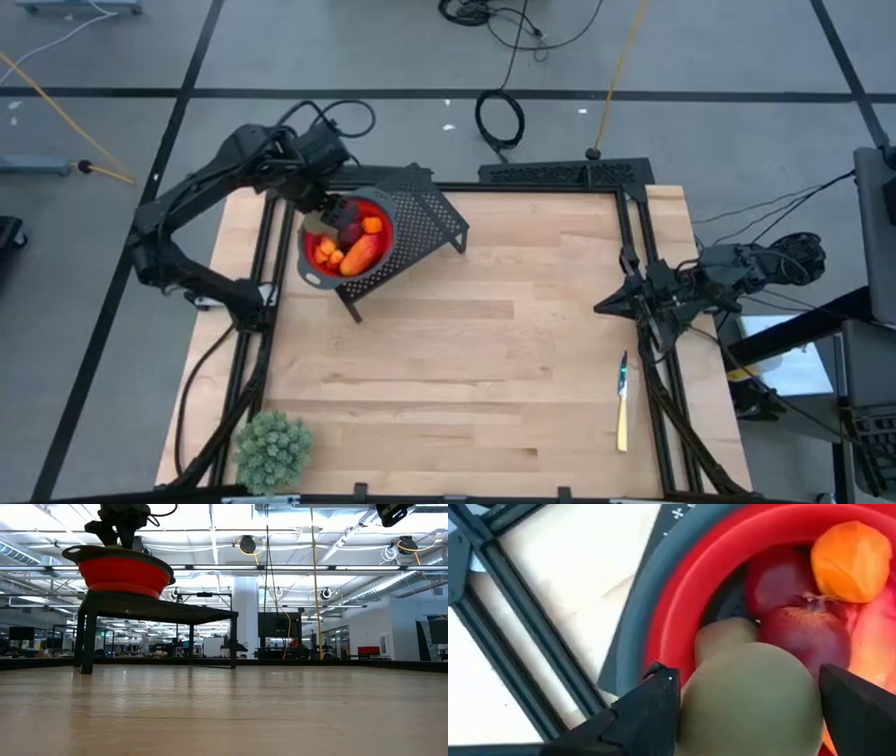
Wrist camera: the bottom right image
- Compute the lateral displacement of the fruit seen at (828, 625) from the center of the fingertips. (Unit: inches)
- Right: 1.7 in.
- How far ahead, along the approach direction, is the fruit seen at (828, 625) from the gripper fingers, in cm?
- Approximately 5.1 cm.
